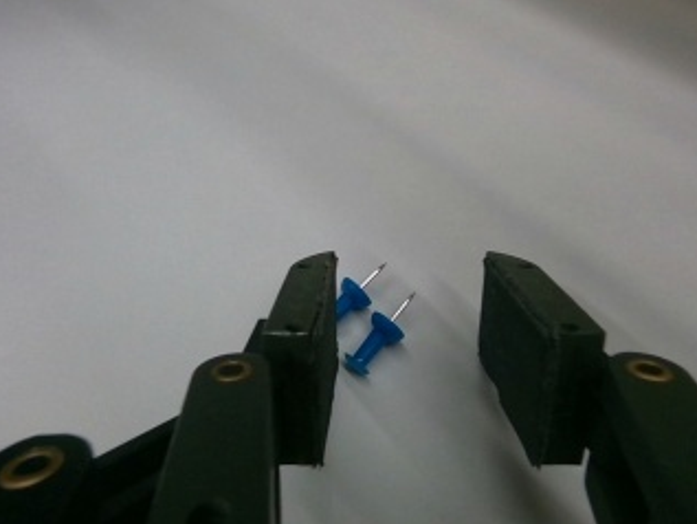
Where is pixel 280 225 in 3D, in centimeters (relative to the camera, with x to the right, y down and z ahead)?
(-1.9, -1.0, 13.4)

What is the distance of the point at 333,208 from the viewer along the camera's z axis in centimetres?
13.6

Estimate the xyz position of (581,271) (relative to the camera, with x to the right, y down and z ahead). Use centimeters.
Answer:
(5.9, 0.3, 11.8)

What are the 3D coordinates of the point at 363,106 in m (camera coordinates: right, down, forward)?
(0.005, -0.051, 0.156)

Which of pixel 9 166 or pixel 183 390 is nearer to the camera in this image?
pixel 183 390

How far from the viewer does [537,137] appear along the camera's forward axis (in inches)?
5.61

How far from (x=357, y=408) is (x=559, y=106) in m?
0.113

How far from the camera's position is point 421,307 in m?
0.117

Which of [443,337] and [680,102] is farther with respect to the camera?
[680,102]

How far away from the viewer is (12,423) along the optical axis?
11.2 centimetres

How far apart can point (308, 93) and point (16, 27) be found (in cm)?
13.2

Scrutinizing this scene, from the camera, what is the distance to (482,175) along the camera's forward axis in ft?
0.449

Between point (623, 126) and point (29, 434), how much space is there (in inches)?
7.03

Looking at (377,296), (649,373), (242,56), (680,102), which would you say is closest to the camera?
(649,373)

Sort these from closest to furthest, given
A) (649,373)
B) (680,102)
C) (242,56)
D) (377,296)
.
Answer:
1. (649,373)
2. (377,296)
3. (680,102)
4. (242,56)

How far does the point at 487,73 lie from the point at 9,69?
6.93 inches

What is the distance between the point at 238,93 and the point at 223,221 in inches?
2.13

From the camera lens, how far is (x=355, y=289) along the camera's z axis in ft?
0.388

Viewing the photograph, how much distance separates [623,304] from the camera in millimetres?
112

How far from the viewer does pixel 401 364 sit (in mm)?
110

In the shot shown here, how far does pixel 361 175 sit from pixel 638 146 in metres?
0.082

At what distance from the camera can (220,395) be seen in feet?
0.203
